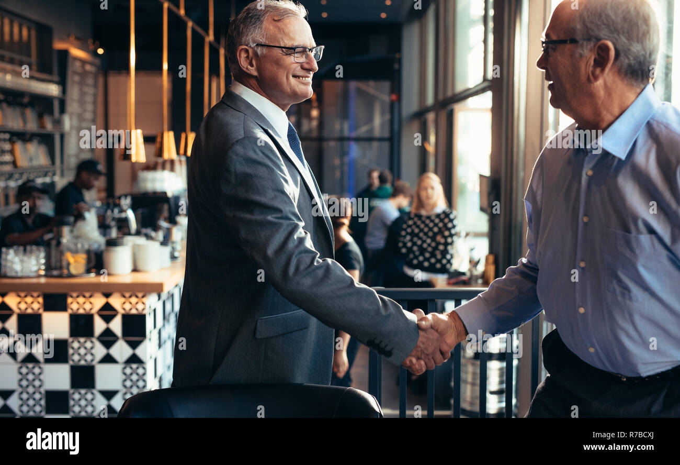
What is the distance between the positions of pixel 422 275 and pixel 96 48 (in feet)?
28.2

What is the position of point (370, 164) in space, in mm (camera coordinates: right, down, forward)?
(554, -1226, 12195)

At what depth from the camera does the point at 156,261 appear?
395 centimetres

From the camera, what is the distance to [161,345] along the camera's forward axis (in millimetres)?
3980

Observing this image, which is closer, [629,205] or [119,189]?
[629,205]

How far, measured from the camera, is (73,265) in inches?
145

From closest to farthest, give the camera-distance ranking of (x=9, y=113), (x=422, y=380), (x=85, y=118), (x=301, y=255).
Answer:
(x=301, y=255) < (x=422, y=380) < (x=9, y=113) < (x=85, y=118)

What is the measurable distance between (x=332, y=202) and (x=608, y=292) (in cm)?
250

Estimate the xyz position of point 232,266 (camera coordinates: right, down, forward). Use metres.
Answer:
(-0.27, 0.08, 1.66)

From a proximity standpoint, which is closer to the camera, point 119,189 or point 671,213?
point 671,213

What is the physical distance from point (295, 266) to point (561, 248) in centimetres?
62

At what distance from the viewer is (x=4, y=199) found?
7.62m

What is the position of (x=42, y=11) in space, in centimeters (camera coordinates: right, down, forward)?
(-395, -292, 894)

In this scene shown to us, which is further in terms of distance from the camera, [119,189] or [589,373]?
[119,189]

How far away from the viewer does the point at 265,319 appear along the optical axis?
1.66 m

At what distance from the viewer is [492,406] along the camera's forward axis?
431cm

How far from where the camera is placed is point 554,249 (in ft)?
5.15

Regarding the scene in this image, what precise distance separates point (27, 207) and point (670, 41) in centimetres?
447

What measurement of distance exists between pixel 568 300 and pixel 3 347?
123 inches

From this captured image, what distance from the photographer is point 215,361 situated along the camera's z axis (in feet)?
5.52

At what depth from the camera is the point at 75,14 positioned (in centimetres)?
1041

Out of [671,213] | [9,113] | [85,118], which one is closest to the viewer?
[671,213]

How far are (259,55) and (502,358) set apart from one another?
3113 millimetres
